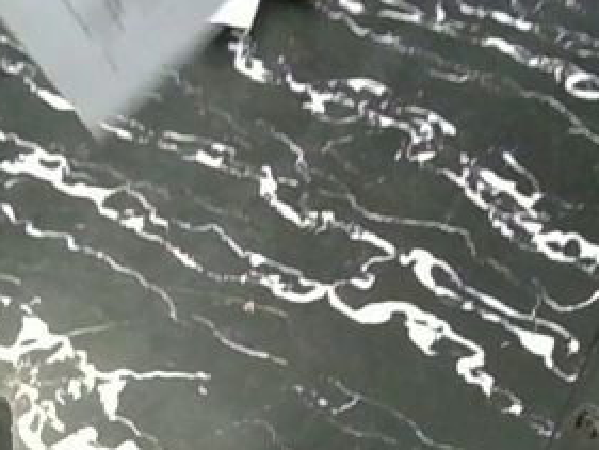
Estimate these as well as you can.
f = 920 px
The spot at (365,30) lies at roughly 65.3 cm from the camera.
Along the camera's viewing axis, the spot at (478,421) is 44.7 cm out.
The spot at (203,382) sits 44.1 cm from the camera.
In camera coordinates, the spot at (389,323) has a depth of 48.1 cm.
The spot at (114,380) lies at roughly 43.5 cm from the camera.
From where the picture was taken, the spot at (399,331) is about 47.8 cm away.
